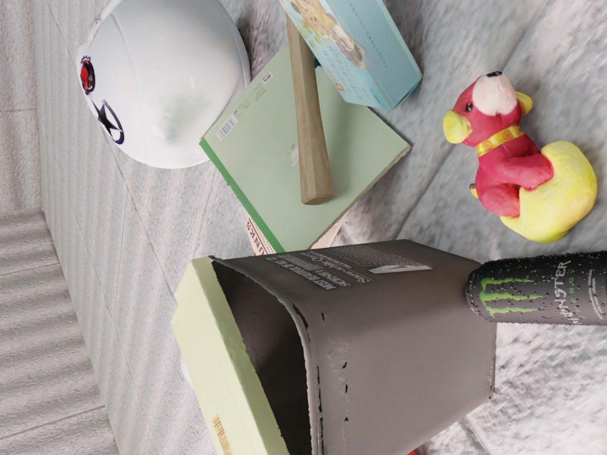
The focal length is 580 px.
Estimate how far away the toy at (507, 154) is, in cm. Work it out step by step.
Opposite edges: (457, 98), (577, 223)
Actual size ≈ 13.6 cm
Size in the image = sqrt((577 - 457)^2 + (223 - 98)^2) = 173 px
Depth = focal length * actual size / size in the image = 580 * 13.6 / 173 = 45.6 cm
